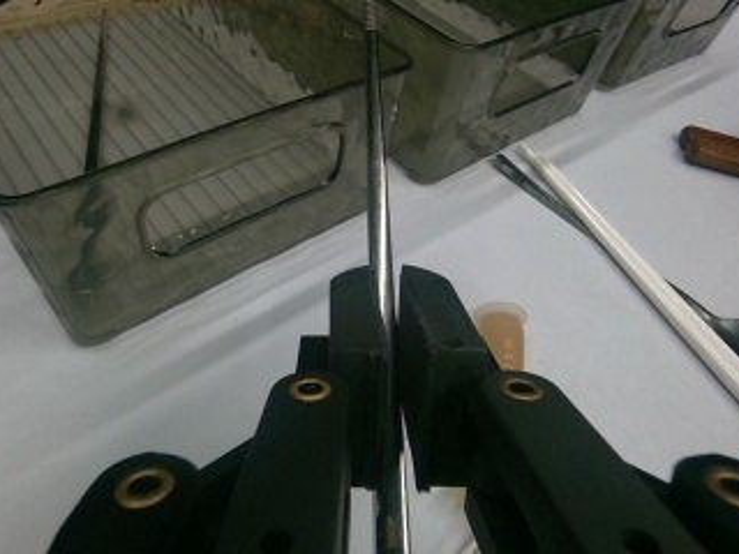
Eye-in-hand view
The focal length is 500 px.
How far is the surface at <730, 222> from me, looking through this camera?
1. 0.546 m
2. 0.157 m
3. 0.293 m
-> 3. 0.293 m
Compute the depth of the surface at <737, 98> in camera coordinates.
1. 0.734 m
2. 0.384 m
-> 2. 0.384 m
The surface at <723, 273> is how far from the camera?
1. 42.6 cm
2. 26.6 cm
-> 2. 26.6 cm
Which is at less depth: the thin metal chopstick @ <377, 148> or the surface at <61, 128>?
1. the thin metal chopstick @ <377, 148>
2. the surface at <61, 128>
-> 1. the thin metal chopstick @ <377, 148>
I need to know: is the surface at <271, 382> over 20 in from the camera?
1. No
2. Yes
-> 1. No
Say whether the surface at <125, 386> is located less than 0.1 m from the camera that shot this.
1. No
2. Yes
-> 1. No
